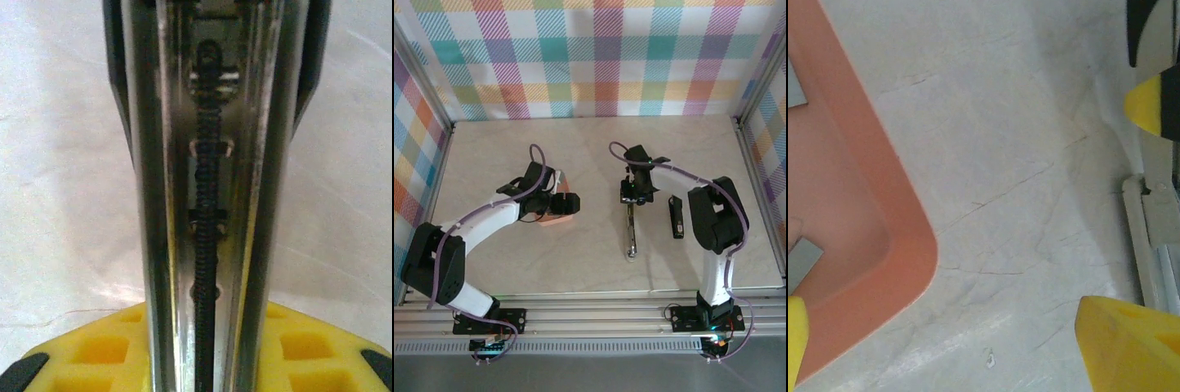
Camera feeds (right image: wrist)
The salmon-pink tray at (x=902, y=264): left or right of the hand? Confirmed: left.
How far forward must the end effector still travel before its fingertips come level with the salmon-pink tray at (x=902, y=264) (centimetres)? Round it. Roughly 6 cm ahead of the tips.
